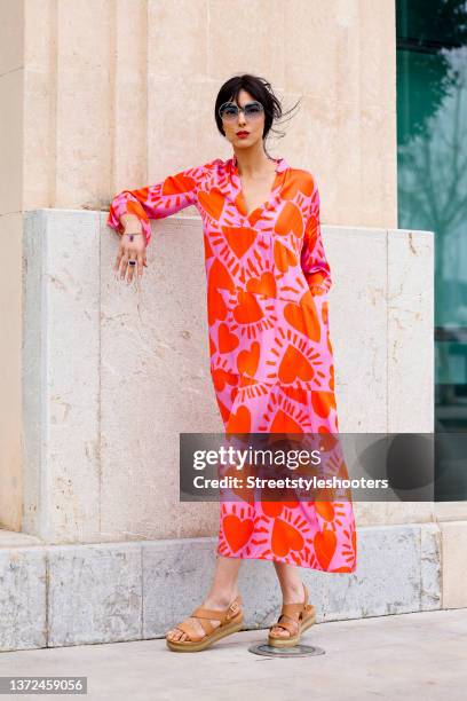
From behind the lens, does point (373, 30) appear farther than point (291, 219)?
Yes

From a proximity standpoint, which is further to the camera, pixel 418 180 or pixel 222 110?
pixel 418 180

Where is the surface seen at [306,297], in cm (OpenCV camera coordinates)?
(32, -24, 903)

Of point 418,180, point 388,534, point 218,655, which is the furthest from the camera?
point 418,180

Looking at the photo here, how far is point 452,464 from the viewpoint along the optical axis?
1317 cm

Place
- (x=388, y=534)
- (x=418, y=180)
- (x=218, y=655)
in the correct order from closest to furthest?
(x=218, y=655)
(x=388, y=534)
(x=418, y=180)

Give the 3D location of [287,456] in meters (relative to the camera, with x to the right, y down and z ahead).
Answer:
(0.24, 0.47, 8.98)

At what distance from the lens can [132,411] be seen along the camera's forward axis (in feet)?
30.6

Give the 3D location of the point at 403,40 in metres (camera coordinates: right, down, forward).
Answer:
(1.07, -1.95, 12.85)

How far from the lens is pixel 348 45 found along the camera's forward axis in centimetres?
1058

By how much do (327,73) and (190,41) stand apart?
98 cm

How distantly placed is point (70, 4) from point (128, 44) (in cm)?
40

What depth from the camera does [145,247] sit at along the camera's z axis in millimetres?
9221

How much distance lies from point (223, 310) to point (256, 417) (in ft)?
1.67

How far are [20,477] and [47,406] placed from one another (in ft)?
1.56

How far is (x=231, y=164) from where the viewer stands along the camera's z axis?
916cm

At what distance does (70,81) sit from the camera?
9.28 m

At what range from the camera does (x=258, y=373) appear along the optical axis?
8.84 meters

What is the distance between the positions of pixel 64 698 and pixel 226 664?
3.76ft

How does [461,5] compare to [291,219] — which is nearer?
[291,219]

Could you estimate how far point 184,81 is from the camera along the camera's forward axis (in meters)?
9.74

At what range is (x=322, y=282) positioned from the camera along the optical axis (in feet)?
30.6

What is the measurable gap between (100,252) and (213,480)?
1.23m
